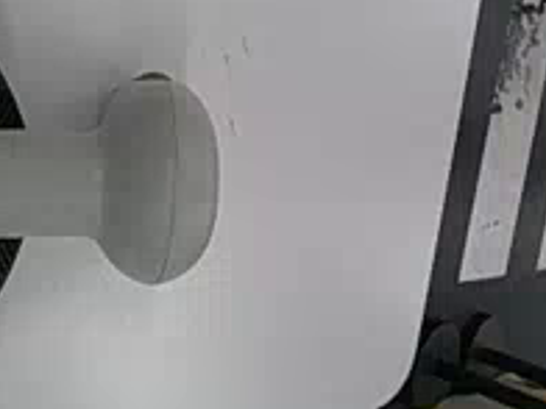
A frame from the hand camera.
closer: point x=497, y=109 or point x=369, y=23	Point x=369, y=23
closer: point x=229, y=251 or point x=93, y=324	Point x=93, y=324
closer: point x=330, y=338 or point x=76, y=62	Point x=76, y=62
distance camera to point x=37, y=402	9.3 inches
